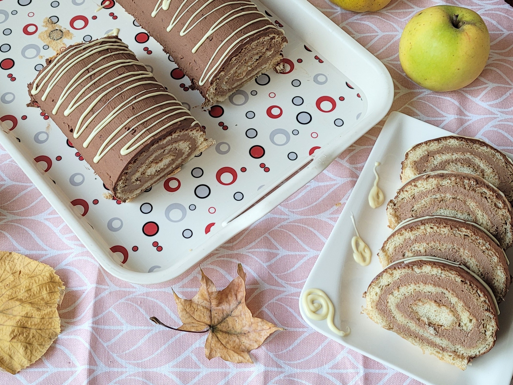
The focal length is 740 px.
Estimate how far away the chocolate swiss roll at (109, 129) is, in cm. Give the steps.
Endpoints: (57, 54), (171, 174)
True size: about 13.3 cm
Size in pixels = sqrt((171 - 57)^2 + (174 - 54)^2) = 166 px
Distance from the camera = focal length * true size / size in pixels = 740 * 13.3 / 166 = 59.3 cm
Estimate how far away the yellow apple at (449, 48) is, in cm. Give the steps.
Endpoints: (399, 48), (490, 48)
True size: about 7.4 cm
Size in pixels = 490 - 399 = 91 px
Distance from the camera = focal length * true size / size in pixels = 740 * 7.4 / 91 = 60.2 cm
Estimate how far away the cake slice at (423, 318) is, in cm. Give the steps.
Endpoints: (373, 278), (494, 343)
True size: about 9.8 cm
Size in pixels = sqrt((494 - 373)^2 + (343 - 278)^2) = 137 px
Distance from the camera = focal length * true size / size in pixels = 740 * 9.8 / 137 = 52.9 cm
